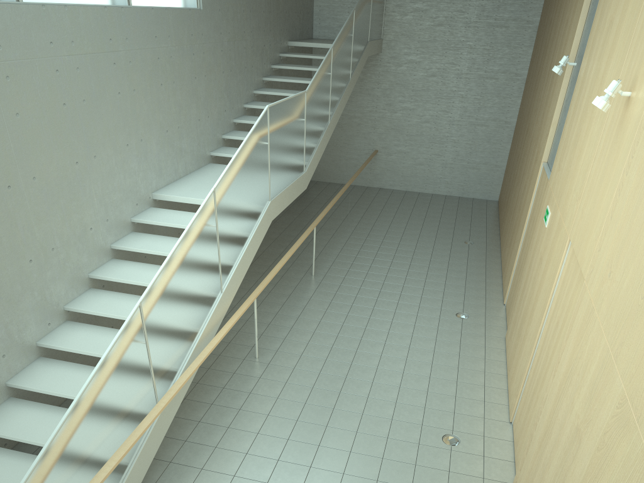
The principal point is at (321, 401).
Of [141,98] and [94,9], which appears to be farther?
[141,98]

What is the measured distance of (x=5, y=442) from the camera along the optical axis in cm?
504

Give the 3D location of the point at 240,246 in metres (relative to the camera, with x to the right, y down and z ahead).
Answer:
(-0.88, -1.67, 5.76)

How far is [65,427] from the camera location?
3.42 metres

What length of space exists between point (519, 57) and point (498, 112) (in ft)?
3.42

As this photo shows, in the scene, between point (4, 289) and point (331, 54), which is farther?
point (331, 54)

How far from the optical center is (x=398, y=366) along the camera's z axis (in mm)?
6618

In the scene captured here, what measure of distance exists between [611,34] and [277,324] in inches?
183

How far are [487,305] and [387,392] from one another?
117 inches

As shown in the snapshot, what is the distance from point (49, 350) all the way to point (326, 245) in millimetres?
5837

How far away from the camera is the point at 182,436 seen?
5.38 meters

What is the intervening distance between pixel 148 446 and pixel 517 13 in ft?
38.1

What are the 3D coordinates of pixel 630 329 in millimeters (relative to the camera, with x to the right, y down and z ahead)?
(1599, -374, 2769)

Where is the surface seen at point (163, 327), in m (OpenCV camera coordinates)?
(-1.31, -0.61, 4.42)

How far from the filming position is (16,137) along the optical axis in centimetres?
454

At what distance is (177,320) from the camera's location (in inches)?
183

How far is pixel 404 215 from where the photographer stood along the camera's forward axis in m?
11.6

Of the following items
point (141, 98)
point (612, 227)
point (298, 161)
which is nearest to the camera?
point (612, 227)

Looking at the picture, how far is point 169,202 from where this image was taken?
7.15 m

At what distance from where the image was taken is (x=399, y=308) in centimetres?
792

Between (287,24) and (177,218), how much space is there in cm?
637

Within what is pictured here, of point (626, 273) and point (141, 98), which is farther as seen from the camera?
point (141, 98)

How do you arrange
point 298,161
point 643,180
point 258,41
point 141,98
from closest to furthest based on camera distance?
point 643,180 < point 141,98 < point 298,161 < point 258,41
